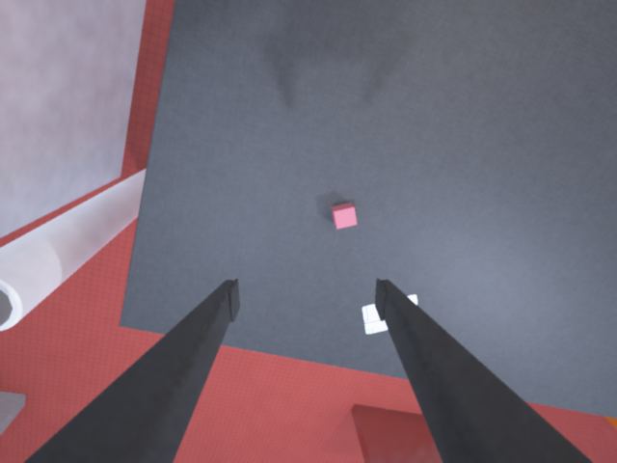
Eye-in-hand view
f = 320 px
Query: How far from the camera would you say the block at (343,215) is?
Result: Maybe 16.1 inches.
Query: Find the depth of point (388,175).
Result: That's 16.3 inches.
Query: How far is the block at (343,215) away from point (348,391)?
Result: Looks like 52.0 inches.
Query: What's the spatial distance between point (99,348) and point (184,439)?
Result: Straight line: 23.9 inches.
Query: I need to know: is point (59,10) nearer the camera than point (417,201) is?
Result: no
Query: Let me know the depth of point (99,348).
Result: The depth is 48.8 inches.
Query: Compute the depth of point (348,391) in camera coordinates.
Result: 58.2 inches, roughly.
Query: Of point (184,439) and point (425,289), which one is farther from the camera?
Result: The more distant is point (184,439).
